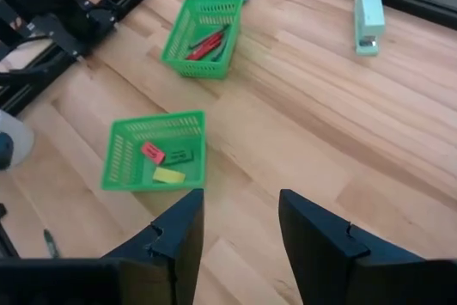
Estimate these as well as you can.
[request] Swiping the yellow eraser away from the gripper: right or left, from the camera's view?
[reply] Left
[request] Is nudging the yellow eraser to the left in the camera frame the way to close the gap between it and the gripper?
[reply] No
